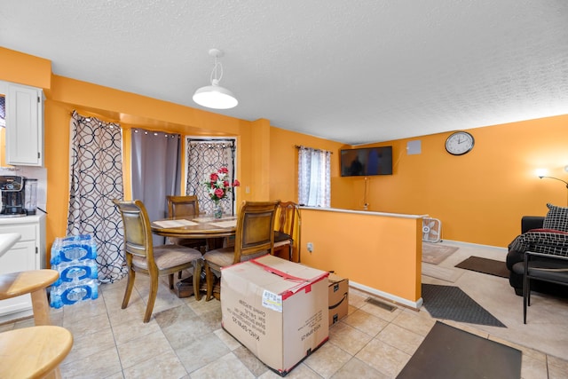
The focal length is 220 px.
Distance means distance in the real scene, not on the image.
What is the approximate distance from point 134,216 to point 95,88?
1783 millimetres

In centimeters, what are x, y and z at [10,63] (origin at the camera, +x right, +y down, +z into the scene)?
(-246, -113, 201)

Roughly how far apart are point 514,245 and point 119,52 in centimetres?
469

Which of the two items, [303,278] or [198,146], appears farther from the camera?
[198,146]

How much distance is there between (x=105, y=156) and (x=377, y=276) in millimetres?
3604

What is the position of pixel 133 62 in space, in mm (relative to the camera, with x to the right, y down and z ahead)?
(-1450, -1223, 2152)

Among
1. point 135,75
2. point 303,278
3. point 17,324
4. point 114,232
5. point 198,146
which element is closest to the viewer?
point 303,278

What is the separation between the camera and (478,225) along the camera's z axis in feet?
14.2

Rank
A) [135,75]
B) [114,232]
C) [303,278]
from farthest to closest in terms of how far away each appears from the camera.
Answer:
[114,232] > [135,75] > [303,278]

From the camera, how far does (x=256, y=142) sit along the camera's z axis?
3.93m

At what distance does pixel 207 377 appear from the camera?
53.1 inches

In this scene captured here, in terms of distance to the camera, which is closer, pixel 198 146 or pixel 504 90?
pixel 504 90

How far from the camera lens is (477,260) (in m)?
3.59

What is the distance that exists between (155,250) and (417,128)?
4785 millimetres

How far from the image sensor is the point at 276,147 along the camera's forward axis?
14.1 ft

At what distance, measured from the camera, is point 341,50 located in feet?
6.42

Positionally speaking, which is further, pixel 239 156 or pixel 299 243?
pixel 239 156

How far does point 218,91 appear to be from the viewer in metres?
1.84

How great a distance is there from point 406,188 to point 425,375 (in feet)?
14.8

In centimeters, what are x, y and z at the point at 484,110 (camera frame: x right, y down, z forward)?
(303, -119, 338)

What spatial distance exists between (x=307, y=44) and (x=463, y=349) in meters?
2.64

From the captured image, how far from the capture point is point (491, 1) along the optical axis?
1426mm

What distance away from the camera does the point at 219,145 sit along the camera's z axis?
152 inches
